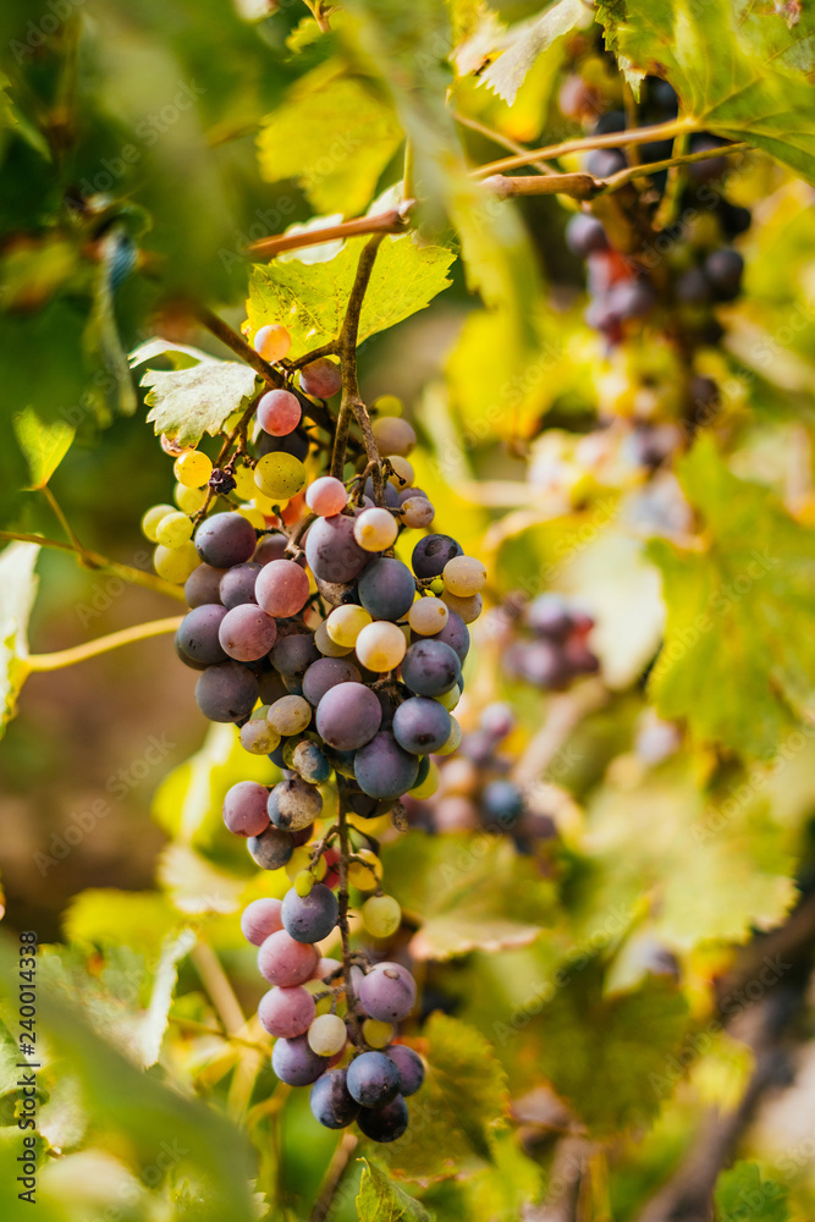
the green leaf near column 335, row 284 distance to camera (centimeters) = 27
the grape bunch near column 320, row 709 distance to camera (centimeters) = 24
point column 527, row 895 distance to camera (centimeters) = 38
